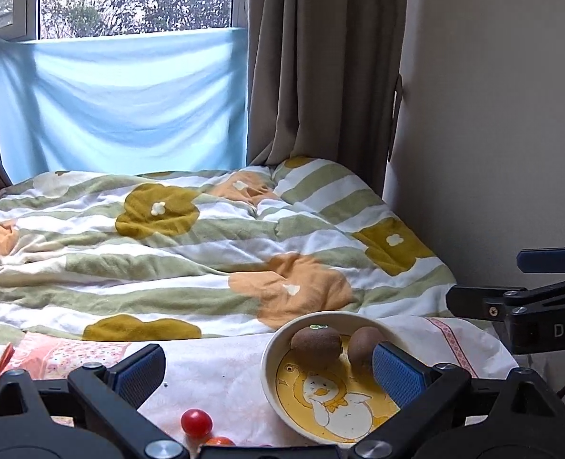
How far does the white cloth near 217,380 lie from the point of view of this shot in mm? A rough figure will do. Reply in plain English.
390 mm, roughly.

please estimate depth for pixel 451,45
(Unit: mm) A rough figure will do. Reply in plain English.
I'd say 1036 mm.

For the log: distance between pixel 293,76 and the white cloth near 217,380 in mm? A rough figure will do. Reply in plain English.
I'd say 1088 mm.

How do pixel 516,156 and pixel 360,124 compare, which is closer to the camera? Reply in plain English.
It looks like pixel 516,156 is nearer.

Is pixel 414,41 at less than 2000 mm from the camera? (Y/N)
Y

